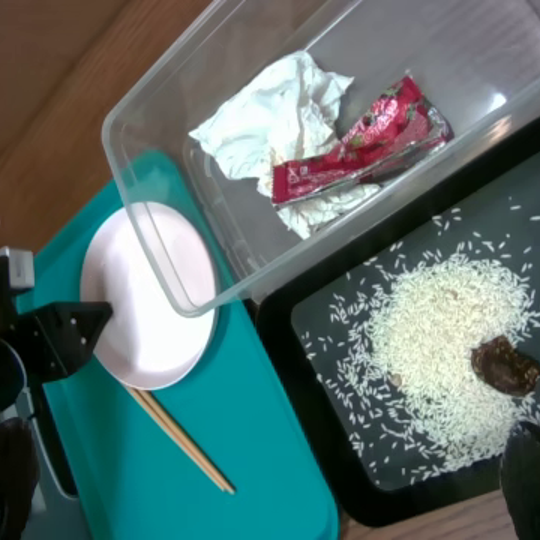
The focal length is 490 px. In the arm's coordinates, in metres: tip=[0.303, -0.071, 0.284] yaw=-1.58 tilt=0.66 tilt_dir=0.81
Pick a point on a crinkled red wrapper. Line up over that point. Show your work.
Crinkled red wrapper: at (402, 126)
Going straight down, the gripper lands at: (470, 319)
Error right in the picture ~ -0.043 m
Error up in the picture ~ 0.139 m
Picture right, in the arm's axes = (cos(yaw), sin(yaw)) = (cos(-1.58), sin(-1.58)) = (-0.009, -1.000)
Picture up, in the arm's axes = (-sin(yaw), cos(yaw)) = (1.000, -0.009)
Move = error right * picture right + error up * picture up = -0.043 * (-0.009, -1.000) + 0.139 * (1.000, -0.009) = (0.139, 0.042) m
Target = tip + move = (0.303, -0.071) + (0.139, 0.042) = (0.442, -0.029) m
Length of the move = sqrt(0.139**2 + 0.042**2) = 0.145 m
Lined up to begin with (within 0.02 m)? 0.145 >= 0.02, so no
